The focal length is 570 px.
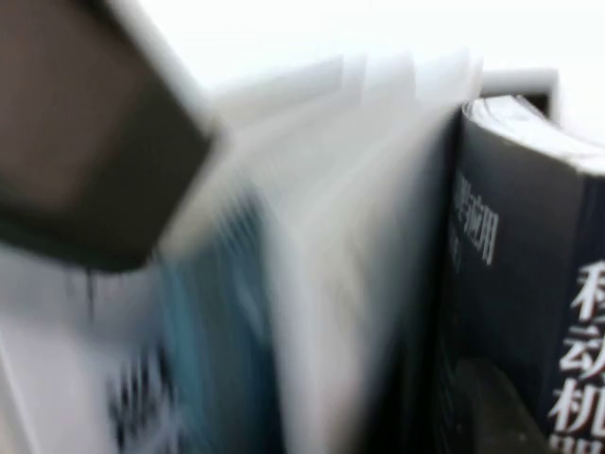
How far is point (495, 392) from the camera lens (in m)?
0.095

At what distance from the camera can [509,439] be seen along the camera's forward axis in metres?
0.082

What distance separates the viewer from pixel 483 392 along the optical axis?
0.095 meters

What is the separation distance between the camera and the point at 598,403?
0.091 metres

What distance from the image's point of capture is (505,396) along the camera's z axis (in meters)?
0.094
